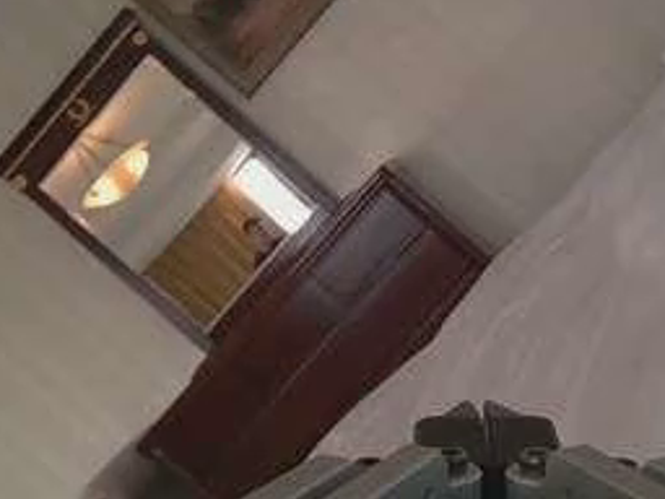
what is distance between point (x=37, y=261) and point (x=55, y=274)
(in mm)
About 79 mm, straight-line.

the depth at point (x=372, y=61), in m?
About 3.489 m.

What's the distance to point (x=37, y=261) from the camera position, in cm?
Somewhere near 371.5 cm.

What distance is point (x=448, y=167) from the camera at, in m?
Somewhere near 3.502 m.

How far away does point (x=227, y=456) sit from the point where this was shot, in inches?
The depth is 127.2 in.

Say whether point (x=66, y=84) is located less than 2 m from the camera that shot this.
No.

